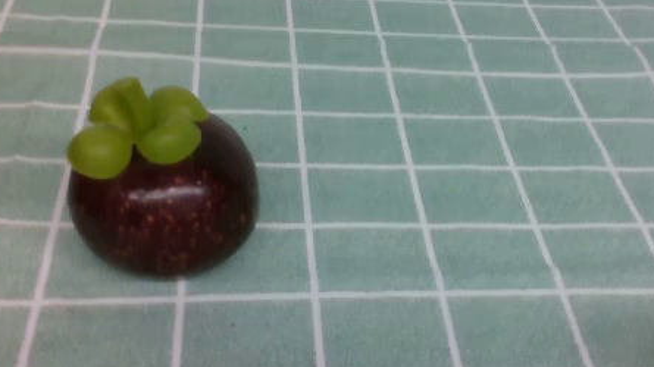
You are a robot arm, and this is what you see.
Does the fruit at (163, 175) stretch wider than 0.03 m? yes
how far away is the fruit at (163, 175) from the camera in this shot 31.1 cm
